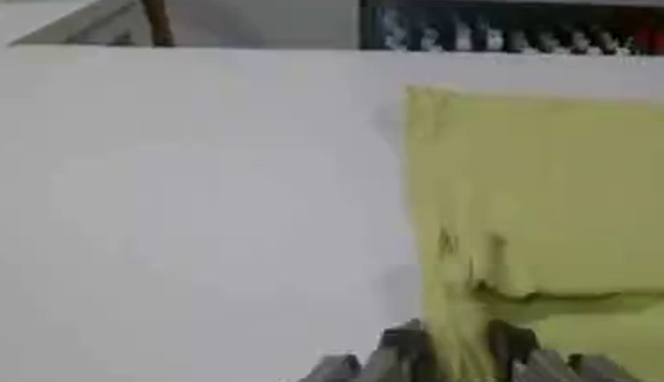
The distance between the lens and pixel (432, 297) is 25 centimeters.
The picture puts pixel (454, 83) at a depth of 48 centimeters.
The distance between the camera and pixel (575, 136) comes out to 38 centimeters.
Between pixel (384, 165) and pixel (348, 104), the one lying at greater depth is pixel (348, 104).
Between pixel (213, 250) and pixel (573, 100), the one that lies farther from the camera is pixel (573, 100).
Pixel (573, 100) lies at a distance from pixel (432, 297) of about 26 centimeters.
